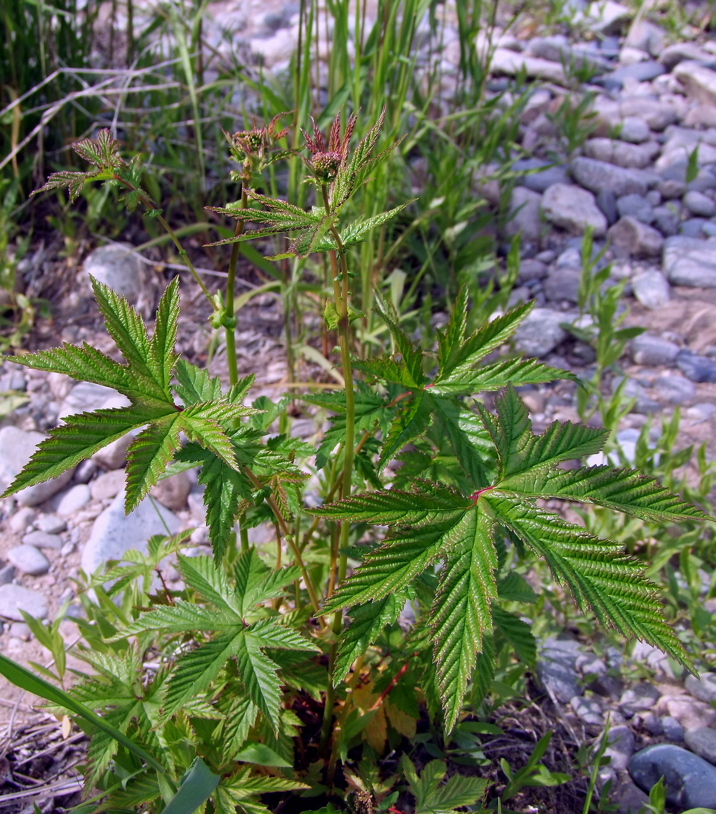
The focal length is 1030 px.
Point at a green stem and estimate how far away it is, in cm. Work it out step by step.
Location: (348, 445)
Endpoints: (319, 750), (327, 193)
Size in the image = √((327 − 319)² + (750 − 193)²) = 557 px
Physical size ≈ 30.0 cm
Distance from the camera = focal length × physical size ÷ size in the image = 1030 × 30.0 ÷ 557 = 55.5 cm
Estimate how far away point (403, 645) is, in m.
0.638
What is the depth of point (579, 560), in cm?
51.1
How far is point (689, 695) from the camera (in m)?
0.760
